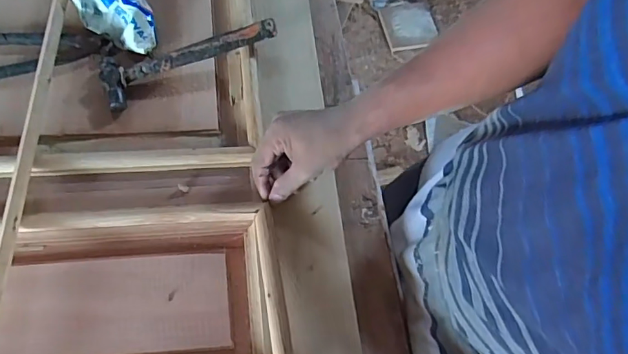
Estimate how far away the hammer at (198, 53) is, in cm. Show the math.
Edge pixels: (108, 101), (273, 19)
Actual span across the line of sight ≈ 24.8 cm
Apparent span = √((273 - 108)² + (101 - 19)²) = 184 px
Focal length ≈ 460 px
Distance = focal length · actual span / apparent span = 460 · 24.8 / 184 = 62.0 cm
